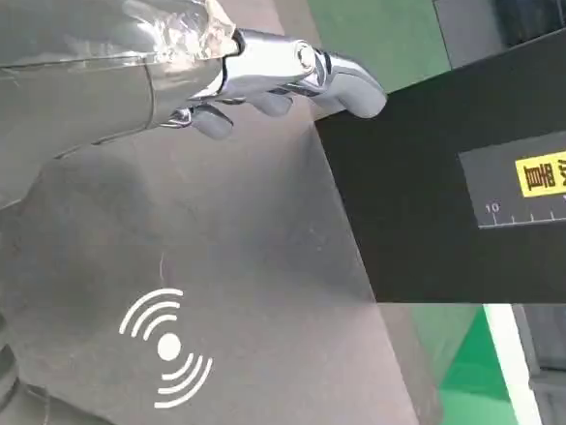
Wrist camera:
I'm checking: the white wireless symbol located at [168, 348] further than 0.1 m from the camera? True or false?

True.

I'm checking: the point at [217, 296] further than 0.43 m from the camera? True or false?

False.

I'm checking: the point at [103, 215] further than 0.3 m from the camera? True or false?

False.

I'm checking: the point at [370, 327] further than 0.5 m from the camera? True or false?

False.

I'm checking: the point at [250, 421] further than 0.5 m from the camera? True or false?

False.

